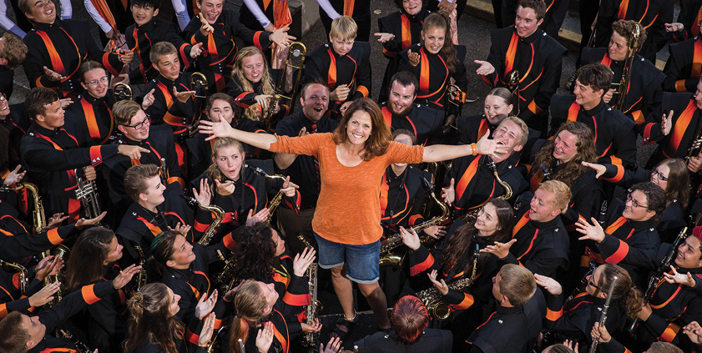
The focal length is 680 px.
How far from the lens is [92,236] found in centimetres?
526

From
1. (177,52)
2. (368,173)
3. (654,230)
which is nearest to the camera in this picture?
(368,173)

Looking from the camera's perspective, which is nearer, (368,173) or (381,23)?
(368,173)

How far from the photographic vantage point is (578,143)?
6156 millimetres

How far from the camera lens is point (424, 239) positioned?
21.1 ft

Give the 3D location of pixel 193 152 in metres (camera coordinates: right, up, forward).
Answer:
(-1.55, 0.24, 6.72)

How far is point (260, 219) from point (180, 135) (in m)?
1.65

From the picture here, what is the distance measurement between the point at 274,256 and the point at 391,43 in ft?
12.5

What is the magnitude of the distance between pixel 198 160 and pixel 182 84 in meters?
0.99

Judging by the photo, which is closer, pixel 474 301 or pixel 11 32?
pixel 474 301

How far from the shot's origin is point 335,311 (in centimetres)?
648

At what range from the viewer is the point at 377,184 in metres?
5.04

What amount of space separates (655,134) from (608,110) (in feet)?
1.86

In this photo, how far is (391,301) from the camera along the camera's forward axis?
6.35 metres

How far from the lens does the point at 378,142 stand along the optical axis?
189 inches

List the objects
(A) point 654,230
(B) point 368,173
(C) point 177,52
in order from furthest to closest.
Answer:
(C) point 177,52 > (A) point 654,230 > (B) point 368,173

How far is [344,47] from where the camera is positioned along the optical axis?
24.5 feet

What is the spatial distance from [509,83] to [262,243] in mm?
3792

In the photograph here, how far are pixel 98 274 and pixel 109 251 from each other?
0.63ft

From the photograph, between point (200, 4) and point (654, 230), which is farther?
point (200, 4)

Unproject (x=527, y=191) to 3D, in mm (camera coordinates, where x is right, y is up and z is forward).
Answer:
(1643, -140, 6337)

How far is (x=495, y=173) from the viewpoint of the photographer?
630cm

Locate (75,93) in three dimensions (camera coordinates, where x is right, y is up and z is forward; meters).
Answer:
(-3.10, 0.94, 7.66)
